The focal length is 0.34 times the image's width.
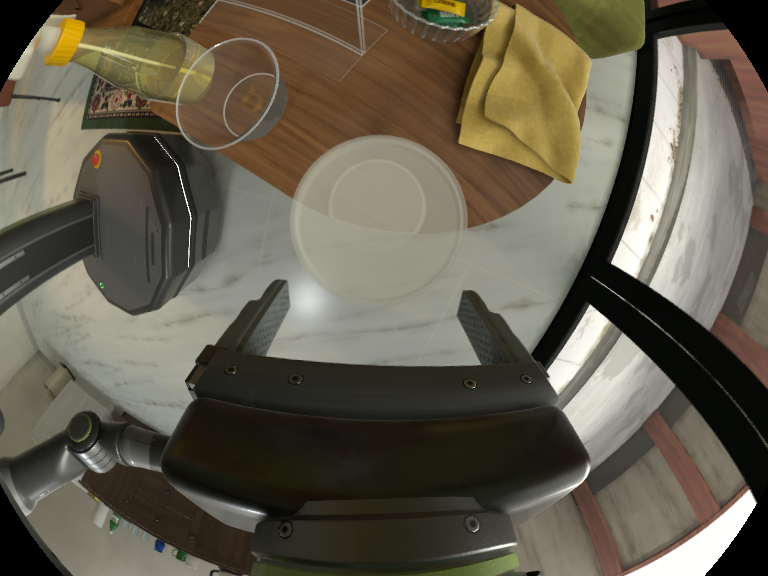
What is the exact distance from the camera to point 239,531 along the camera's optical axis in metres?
0.94

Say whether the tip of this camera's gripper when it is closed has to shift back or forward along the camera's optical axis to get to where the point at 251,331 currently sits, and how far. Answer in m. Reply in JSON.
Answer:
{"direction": "back", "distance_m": 0.060}

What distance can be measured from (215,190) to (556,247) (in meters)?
1.08

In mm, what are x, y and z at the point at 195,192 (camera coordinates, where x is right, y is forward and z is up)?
(-470, 498, 238)

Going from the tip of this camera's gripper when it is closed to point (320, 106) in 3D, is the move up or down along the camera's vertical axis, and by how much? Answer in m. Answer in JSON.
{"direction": "up", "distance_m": 0.176}

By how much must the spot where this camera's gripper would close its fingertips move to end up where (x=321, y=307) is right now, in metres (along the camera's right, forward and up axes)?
(-0.192, 0.637, -0.055)

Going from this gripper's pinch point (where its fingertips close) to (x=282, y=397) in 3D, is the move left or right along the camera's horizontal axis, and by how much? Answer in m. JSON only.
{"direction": "left", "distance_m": 0.021}

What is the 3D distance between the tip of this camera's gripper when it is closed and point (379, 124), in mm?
163

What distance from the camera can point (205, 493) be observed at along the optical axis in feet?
0.11

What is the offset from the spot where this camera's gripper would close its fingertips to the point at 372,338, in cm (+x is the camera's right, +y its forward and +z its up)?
(-3.3, 69.6, -16.3)

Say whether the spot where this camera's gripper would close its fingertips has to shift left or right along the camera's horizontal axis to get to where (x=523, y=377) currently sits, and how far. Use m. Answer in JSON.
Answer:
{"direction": "right", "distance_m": 0.051}

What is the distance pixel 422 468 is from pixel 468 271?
2.520 ft

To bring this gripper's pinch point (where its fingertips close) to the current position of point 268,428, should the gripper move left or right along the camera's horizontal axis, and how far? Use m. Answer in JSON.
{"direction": "left", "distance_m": 0.021}

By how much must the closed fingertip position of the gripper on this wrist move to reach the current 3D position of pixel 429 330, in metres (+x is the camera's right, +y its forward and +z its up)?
(0.158, 0.691, -0.136)

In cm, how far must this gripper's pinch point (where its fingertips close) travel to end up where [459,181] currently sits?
15.3

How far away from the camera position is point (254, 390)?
0.06 m

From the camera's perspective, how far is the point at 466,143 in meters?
0.21

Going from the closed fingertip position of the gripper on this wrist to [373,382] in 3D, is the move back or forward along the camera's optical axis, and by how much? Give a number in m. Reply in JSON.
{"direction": "back", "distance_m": 0.094}

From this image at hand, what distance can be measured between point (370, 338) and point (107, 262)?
87.8cm

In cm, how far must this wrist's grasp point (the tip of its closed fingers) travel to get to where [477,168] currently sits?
17.0
